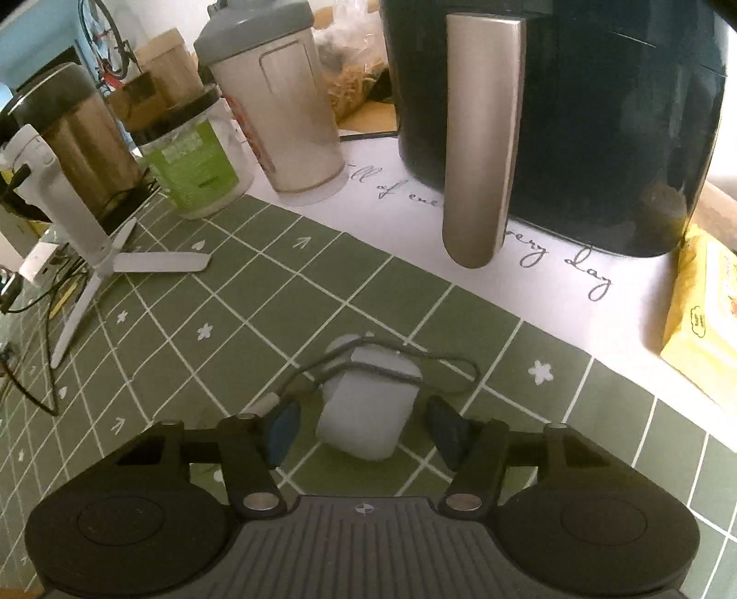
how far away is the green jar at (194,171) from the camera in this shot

About 0.276 m.

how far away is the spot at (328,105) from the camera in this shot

About 0.243 m.

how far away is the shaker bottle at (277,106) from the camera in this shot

About 0.214 m.

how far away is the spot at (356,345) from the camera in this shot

About 0.181 m.

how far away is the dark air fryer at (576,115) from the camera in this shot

About 0.131 m.

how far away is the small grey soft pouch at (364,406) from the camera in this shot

About 0.148 m.

